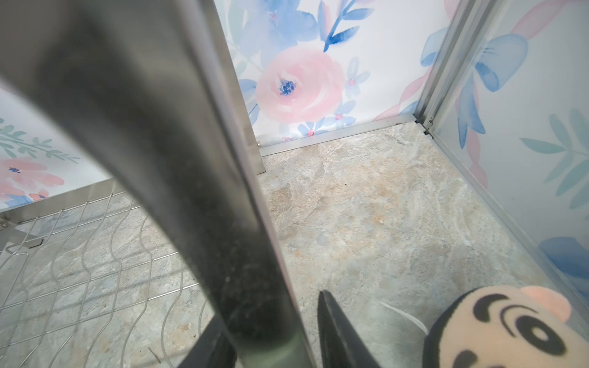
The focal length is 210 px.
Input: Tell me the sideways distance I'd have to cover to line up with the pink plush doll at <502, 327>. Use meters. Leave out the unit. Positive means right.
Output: 0.150
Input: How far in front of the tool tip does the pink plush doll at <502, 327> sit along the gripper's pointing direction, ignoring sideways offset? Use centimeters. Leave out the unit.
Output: 1.9
